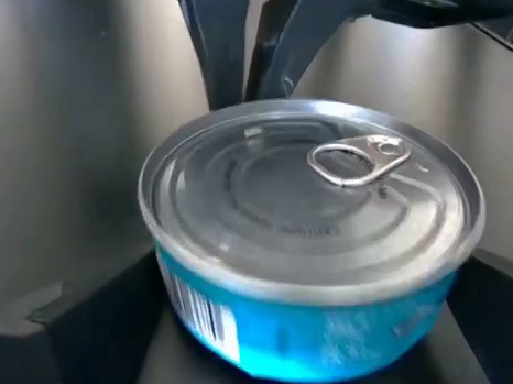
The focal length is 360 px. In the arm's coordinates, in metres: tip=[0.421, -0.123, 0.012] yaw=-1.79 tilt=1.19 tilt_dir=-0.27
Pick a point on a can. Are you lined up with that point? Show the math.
Can: pixel (312, 204)
Going straight down, the gripper lands at: (302, 251)
Gap right in the picture ≈ -0.004 m
Gap up in the picture ≈ -0.010 m (measured in the arm's xy plane; from this camera angle, the point appears above the landing spot)
Picture right, in the arm's axes = (cos(yaw), sin(yaw)) = (cos(-1.79), sin(-1.79)) = (-0.217, -0.976)
Picture up, in the arm's axes = (-sin(yaw), cos(yaw)) = (0.976, -0.217)
Move = gap right × picture right + gap up × picture up = -0.004 × (-0.217, -0.976) + (-0.010) × (0.976, -0.217) = (-0.009, 0.006) m
Goal = tip + move = (0.421, -0.123) + (-0.009, 0.006) = (0.412, -0.117) m
Length of the move = √((-0.009)² + 0.006²) = 0.011 m
Lined up (within 0.02 m)? 0.011 < 0.02, so yes
